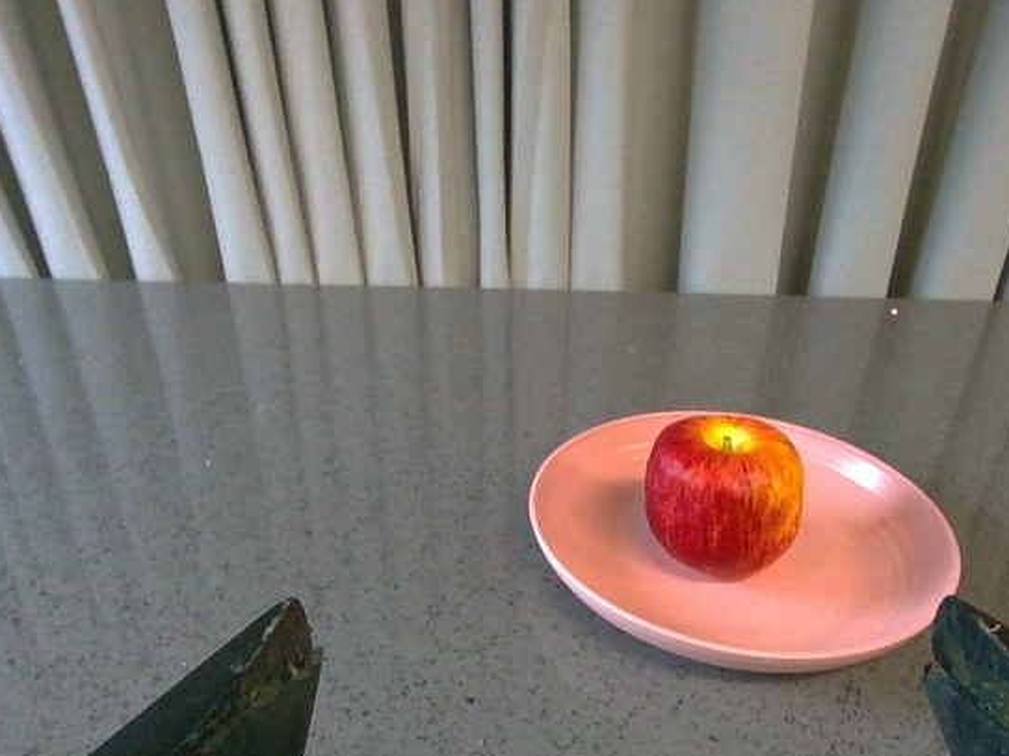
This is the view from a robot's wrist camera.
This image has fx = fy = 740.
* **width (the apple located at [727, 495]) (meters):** 0.07
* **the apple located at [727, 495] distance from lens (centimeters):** 30
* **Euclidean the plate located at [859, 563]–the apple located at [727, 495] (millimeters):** 95
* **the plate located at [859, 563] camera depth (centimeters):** 35
